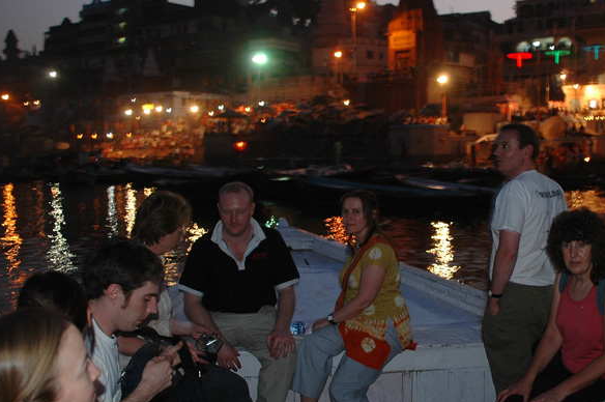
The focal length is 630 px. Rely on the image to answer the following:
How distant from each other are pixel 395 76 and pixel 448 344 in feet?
182

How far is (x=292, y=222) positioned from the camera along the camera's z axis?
28.0 metres

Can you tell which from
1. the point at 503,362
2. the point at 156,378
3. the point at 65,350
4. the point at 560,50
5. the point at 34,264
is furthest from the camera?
the point at 560,50

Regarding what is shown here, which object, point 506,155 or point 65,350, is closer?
point 65,350

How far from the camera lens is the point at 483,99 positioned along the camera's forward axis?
51.4 meters

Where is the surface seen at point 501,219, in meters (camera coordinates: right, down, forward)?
(1.26, 0.11, 3.87)

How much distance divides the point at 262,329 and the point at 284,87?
6492 cm

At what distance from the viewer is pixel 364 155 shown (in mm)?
47005

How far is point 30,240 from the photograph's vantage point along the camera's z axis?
82.3ft

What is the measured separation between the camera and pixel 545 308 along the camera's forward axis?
12.6 feet

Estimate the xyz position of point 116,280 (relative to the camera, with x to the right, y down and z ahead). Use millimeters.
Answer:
(-827, 357, 2958)

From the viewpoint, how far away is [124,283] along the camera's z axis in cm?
296

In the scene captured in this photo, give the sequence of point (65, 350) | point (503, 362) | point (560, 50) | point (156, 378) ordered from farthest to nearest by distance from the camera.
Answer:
point (560, 50) → point (503, 362) → point (156, 378) → point (65, 350)

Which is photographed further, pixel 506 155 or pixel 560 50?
pixel 560 50

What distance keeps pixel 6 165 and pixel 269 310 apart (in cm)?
6791

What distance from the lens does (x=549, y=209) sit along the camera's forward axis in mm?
3897

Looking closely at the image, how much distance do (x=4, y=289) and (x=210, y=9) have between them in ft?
229

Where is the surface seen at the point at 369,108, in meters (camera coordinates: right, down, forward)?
(6.05, -8.34, 56.55)

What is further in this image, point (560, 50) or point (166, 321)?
point (560, 50)

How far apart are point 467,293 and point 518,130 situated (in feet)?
5.94

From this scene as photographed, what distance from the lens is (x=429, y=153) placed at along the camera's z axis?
4286 centimetres

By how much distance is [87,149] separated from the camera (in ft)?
238

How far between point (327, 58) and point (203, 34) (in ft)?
61.0
